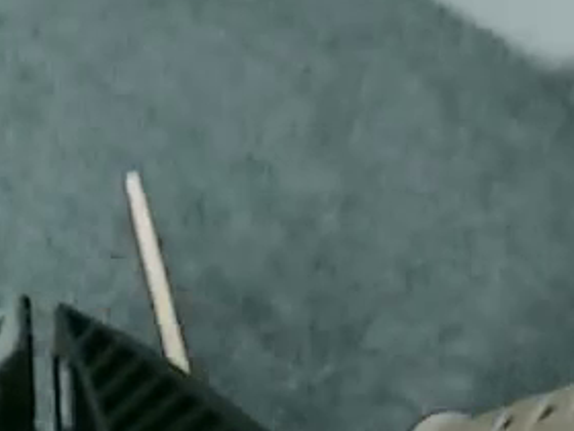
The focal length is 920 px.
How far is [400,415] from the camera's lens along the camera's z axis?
0.311 meters

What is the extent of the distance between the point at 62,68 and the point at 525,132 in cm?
18.9

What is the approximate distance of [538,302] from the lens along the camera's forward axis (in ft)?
1.163

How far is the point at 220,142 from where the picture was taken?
0.327 m

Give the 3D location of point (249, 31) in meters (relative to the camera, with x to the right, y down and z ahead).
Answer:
(-0.014, -0.070, 0.355)

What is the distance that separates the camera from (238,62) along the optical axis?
1.136 ft

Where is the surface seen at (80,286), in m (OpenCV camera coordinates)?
(-0.064, 0.022, 0.283)

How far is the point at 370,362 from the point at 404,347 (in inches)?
0.59

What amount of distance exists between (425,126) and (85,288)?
155 mm

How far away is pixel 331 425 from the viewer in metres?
0.300

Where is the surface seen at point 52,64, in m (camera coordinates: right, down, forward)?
(-0.081, -0.052, 0.312)

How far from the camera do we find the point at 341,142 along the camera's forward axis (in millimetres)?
349

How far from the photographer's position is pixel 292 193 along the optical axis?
330 millimetres

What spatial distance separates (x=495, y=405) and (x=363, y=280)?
2.35 inches

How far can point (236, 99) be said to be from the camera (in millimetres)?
338

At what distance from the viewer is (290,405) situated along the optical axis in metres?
0.296

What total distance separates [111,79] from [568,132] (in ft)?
0.631

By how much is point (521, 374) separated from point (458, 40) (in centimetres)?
14.1
